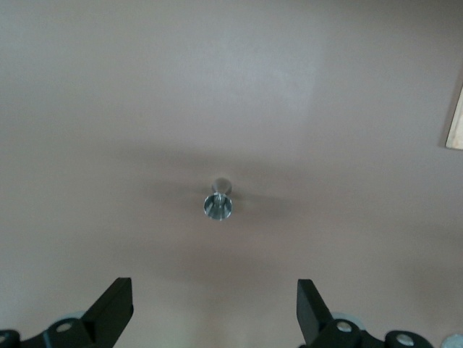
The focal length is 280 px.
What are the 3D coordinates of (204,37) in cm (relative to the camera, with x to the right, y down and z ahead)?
(-5.3, -25.1, 50.5)

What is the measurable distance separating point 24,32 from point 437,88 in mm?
770

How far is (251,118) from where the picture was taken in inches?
21.25

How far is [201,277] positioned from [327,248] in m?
0.287

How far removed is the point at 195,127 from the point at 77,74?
241 mm

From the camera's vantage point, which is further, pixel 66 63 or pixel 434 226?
pixel 434 226

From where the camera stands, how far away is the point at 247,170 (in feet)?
1.858

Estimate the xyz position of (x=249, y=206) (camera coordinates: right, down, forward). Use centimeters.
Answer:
(3.2, 6.1, 58.5)

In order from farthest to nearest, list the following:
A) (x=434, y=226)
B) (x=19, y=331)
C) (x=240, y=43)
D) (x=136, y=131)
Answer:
(x=19, y=331) → (x=434, y=226) → (x=136, y=131) → (x=240, y=43)

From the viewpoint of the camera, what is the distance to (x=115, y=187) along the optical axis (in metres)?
0.579

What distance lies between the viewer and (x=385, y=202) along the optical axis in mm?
578

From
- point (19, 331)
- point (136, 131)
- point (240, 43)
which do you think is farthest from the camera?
point (19, 331)

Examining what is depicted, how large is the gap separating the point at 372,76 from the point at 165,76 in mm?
387

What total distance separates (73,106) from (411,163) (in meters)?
0.677

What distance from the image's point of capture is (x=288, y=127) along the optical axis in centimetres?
54.4

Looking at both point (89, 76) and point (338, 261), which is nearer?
point (89, 76)

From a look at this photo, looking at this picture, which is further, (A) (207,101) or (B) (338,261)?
(B) (338,261)

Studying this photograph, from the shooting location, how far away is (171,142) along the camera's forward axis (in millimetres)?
554

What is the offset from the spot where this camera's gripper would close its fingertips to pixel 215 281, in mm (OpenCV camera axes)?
(-32, 173, 467)

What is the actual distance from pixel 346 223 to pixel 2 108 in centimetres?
72.7

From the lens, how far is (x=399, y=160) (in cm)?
55.5

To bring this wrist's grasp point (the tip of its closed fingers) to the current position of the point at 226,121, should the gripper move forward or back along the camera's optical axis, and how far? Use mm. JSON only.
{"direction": "forward", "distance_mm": 378}

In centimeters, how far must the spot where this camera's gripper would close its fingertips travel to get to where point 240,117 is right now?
41.6

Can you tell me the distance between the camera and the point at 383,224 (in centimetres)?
59.0

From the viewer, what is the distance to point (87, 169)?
57.0cm

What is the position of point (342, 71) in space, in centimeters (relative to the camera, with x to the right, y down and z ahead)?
(20.0, -19.5, 51.6)

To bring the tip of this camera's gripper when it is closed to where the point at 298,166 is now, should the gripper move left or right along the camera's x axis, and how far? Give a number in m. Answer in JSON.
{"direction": "right", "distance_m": 0.140}
